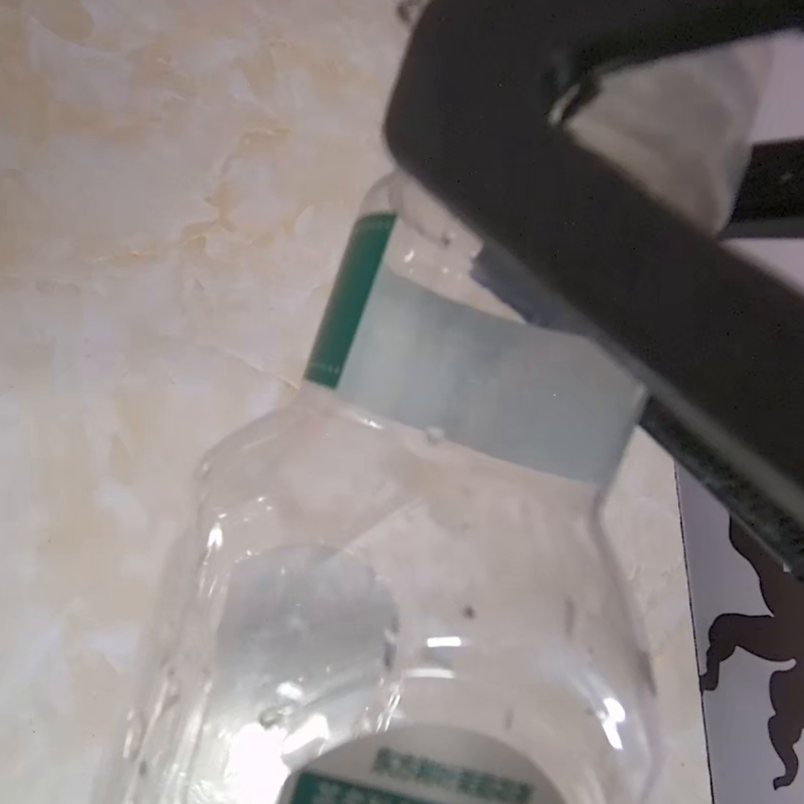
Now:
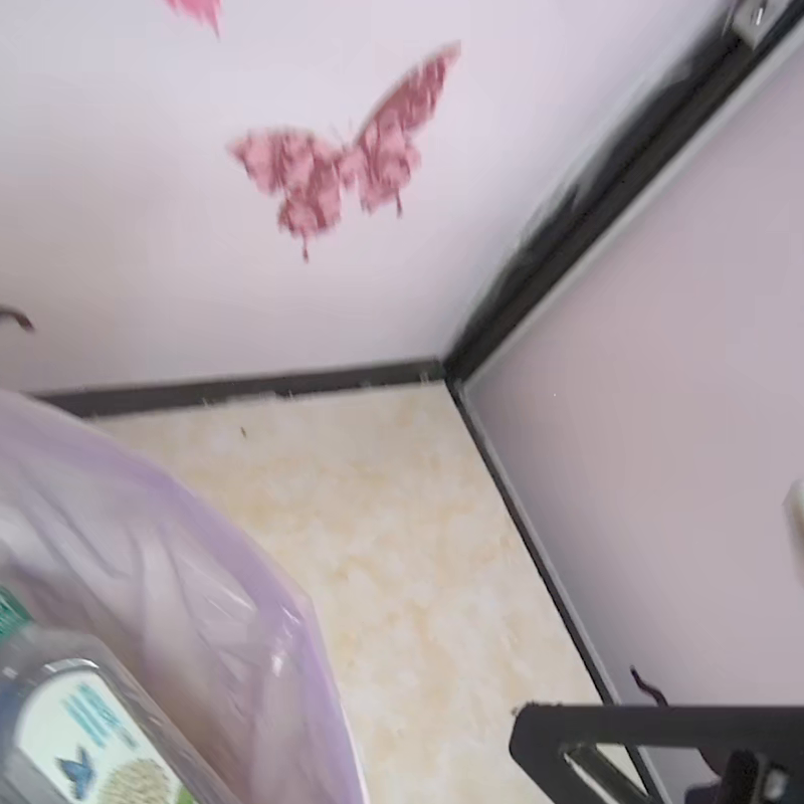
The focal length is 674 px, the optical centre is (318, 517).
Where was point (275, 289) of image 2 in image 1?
out of view
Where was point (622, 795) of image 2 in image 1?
moved
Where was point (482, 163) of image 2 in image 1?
out of view
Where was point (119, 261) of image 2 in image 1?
out of view
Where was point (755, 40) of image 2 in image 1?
out of view
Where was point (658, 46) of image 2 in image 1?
out of view
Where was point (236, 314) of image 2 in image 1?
out of view
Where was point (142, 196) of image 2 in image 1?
out of view
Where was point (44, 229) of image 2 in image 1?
out of view
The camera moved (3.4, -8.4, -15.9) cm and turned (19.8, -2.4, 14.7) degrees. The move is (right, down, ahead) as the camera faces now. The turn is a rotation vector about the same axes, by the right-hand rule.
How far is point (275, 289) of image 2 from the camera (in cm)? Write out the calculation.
In image 1: out of view, so can't triangulate
Estimated depth ≈ 60.8 cm
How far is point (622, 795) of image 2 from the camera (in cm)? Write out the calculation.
In image 1: it moved, so can't triangulate
Estimated depth ≈ 20.0 cm
